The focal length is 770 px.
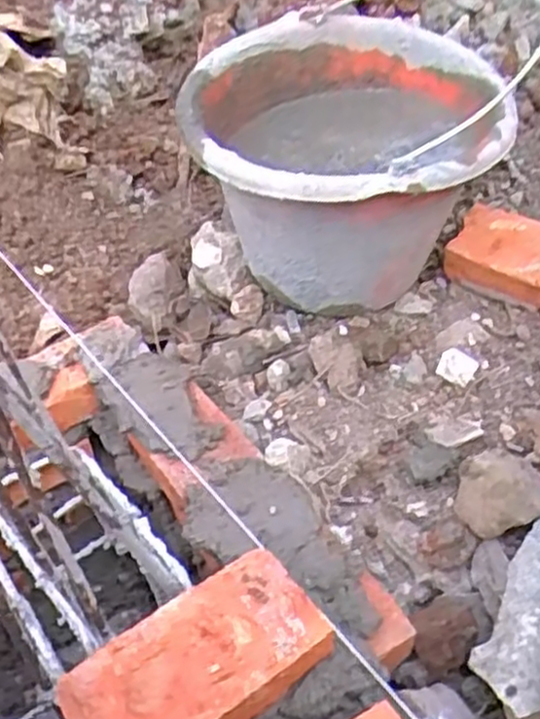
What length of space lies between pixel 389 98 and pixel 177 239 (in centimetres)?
28.7

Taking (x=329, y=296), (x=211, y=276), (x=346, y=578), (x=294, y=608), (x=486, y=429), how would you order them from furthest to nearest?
(x=211, y=276), (x=329, y=296), (x=486, y=429), (x=346, y=578), (x=294, y=608)

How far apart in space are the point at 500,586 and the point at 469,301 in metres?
0.305

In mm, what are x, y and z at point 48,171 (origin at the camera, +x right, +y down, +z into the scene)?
(-260, -220, 926)

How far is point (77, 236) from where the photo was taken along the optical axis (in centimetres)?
92.0

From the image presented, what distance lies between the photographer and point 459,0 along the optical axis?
1.015 m

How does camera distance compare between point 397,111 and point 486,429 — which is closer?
point 486,429

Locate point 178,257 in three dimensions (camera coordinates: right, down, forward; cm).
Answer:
(-10.5, -11.8, 90.1)

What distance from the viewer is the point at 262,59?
0.772 m

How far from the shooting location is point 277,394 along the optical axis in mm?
733

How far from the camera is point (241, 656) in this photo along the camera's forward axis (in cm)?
45.5

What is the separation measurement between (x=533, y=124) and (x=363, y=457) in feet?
1.550

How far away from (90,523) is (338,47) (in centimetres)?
55.1

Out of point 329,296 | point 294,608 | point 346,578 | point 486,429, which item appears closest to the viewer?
point 294,608

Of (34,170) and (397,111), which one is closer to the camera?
(397,111)

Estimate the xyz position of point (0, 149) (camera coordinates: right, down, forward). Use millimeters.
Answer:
(-314, -245, 923)

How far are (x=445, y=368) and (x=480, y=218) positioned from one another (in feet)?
0.535

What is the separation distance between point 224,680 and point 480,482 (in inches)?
10.53

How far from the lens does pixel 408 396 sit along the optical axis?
713mm

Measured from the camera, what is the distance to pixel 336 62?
80.7 centimetres

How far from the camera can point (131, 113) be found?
40.11 inches

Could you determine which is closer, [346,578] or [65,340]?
[346,578]

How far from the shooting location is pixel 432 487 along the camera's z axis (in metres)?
0.629
